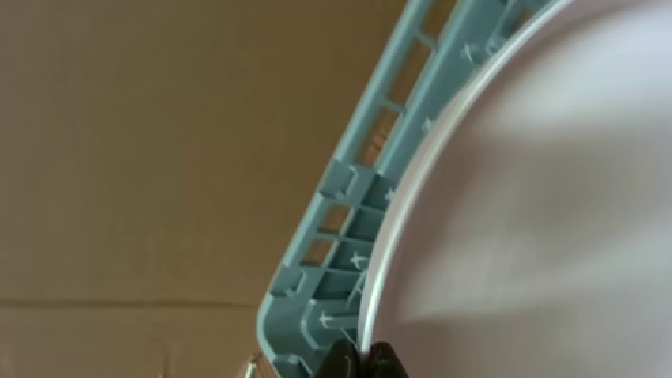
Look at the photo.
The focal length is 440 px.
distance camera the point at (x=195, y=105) 35 centimeters
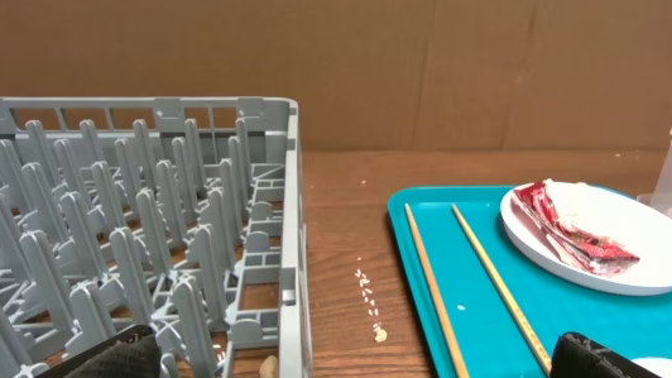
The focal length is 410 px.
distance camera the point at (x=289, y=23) 54 centimeters
